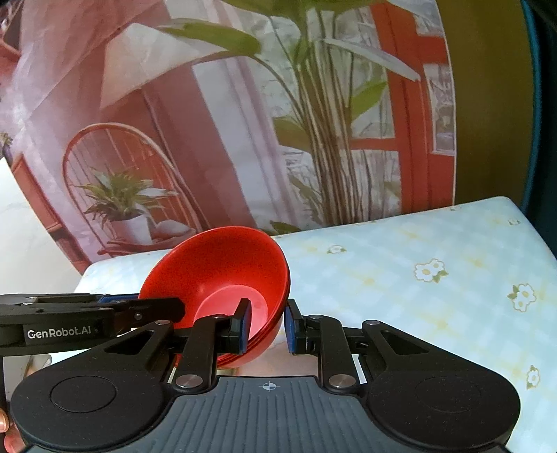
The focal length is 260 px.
what is distance of the spot at <455, 112> to the camera
In centimeters, please. Number only. 28.1
depth check: the spot at <59, 314> vs the spot at <414, 320>, which is farther spot at <414, 320>
What's the distance to the spot at <285, 92> from the camera position in centimeters? Number only. 34.0
Say the depth of the spot at <233, 301>. In centimeters, please. Number only. 19.0
What's the spatial distance between the spot at <59, 314> and the spot at <455, 112> in centimeters? Number only. 48.7
